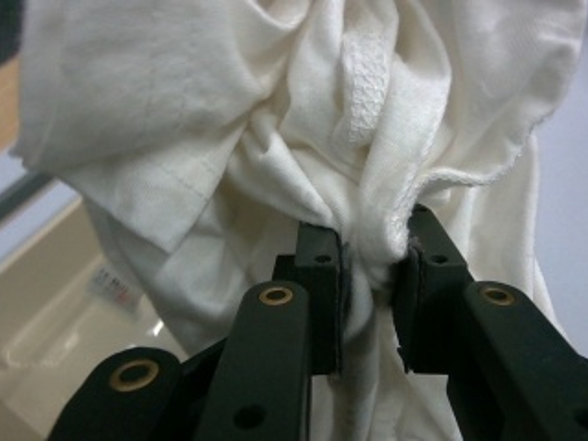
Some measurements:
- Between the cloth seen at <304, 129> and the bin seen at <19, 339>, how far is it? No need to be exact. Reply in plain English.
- The 3D distance between the bin seen at <19, 339> and the cloth seen at <304, 129> comes to 253 mm.
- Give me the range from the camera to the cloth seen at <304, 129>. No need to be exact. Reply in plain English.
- Along the camera's viewing axis, the cloth seen at <304, 129> is 96 mm out.
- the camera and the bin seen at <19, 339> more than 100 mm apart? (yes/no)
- yes
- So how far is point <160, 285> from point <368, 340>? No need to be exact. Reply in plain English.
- From point <160, 285> to point <368, 340> it is 54 mm.
